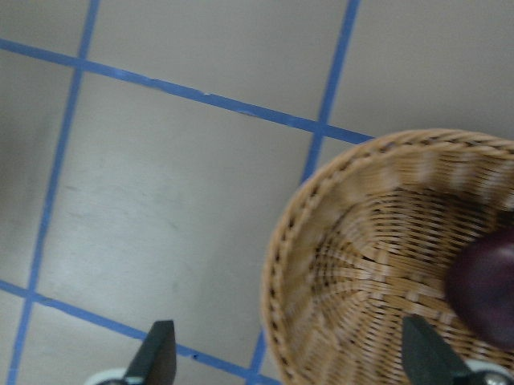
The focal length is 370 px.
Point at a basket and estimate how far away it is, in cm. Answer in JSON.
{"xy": [370, 234], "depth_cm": 31.5}
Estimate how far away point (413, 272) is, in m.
0.313
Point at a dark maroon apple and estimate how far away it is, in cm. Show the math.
Location: (480, 276)
Opposite edges: (479, 239), (479, 337)
Apparent size = 337 - 239 = 98 px
Physical size ~ 7.3 cm
Depth = focal length * physical size / apparent size = 370 * 7.3 / 98 = 27.6 cm
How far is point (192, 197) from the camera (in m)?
0.350
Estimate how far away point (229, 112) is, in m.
0.340
